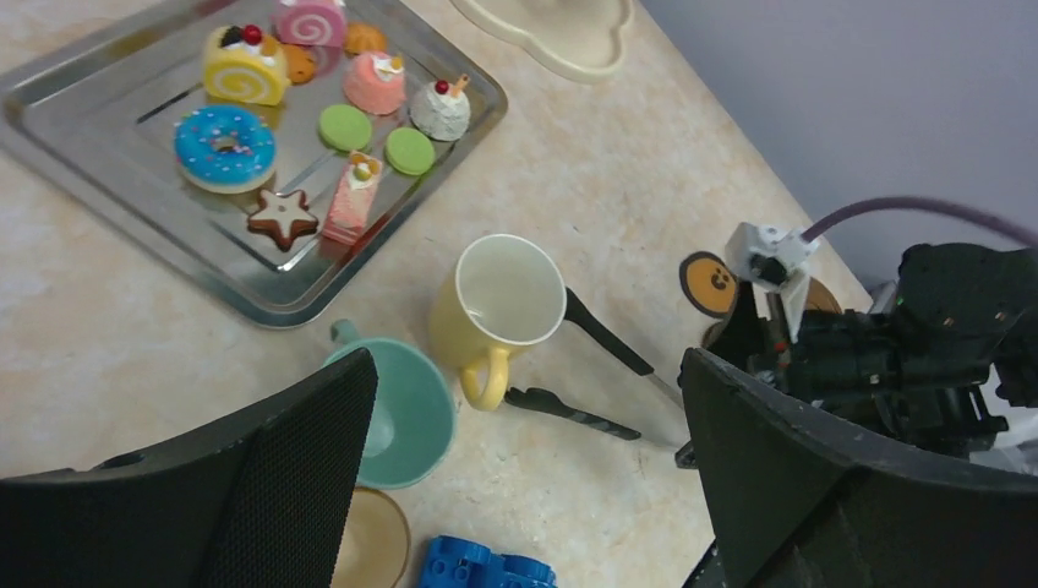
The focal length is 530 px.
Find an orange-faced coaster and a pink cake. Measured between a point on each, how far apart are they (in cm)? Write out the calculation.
Orange-faced coaster: pixel (708, 281), depth ~ 59.3 cm
Pink cake: pixel (372, 85), depth ~ 46.4 cm
Gap across the image ~ 37.9 cm
Depth gap = 59.3 - 46.4 = 12.9 cm
Distance = sqrt(gap across the image**2 + depth gap**2) = sqrt(37.9**2 + 12.9**2) = 40.0 cm
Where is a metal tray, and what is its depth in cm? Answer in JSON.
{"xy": [98, 98], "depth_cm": 38.0}
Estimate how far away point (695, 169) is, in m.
0.669
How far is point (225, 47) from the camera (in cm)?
38.8
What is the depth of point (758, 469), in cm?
10.0
